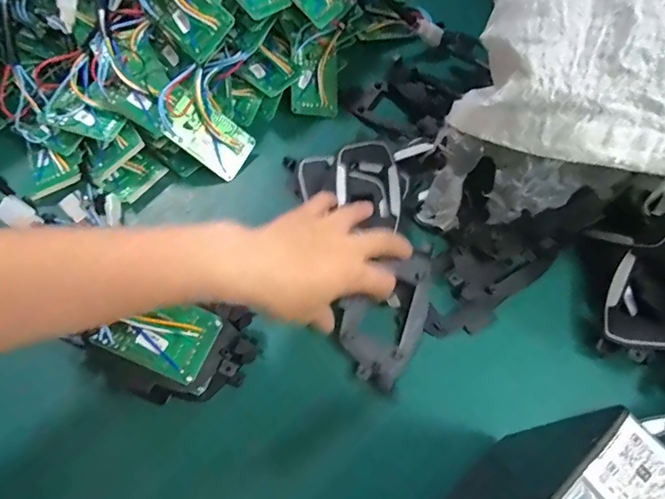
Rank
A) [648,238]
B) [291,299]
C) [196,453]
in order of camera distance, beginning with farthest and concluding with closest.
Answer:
[648,238] → [196,453] → [291,299]

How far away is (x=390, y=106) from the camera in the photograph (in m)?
0.473

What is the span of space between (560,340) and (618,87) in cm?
19.2

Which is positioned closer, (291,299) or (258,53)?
(291,299)

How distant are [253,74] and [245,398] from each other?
304mm

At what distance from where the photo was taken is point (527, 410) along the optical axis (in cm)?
32.3

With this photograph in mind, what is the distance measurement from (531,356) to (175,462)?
274 millimetres

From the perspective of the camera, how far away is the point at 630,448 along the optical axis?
0.188 meters

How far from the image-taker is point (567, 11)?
28.1cm

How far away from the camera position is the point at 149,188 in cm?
40.3

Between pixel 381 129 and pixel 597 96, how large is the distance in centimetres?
20.9

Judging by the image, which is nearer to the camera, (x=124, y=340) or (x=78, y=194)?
(x=124, y=340)

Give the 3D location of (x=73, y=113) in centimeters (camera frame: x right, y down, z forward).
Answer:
(-23.1, -12.1, 39.5)

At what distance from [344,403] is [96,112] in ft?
1.079

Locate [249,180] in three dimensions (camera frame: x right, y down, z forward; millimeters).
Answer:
(-77, -64, 415)

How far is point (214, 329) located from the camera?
309 millimetres

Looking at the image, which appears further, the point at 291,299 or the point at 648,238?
the point at 648,238

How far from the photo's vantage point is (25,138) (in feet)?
1.327

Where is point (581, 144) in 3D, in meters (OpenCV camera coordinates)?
(0.160, -0.068, 0.291)

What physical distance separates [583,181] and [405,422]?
20.8cm

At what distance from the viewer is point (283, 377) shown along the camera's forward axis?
334 mm

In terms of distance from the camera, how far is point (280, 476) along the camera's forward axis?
30.8cm

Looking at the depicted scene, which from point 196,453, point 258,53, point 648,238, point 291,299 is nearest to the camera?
point 291,299
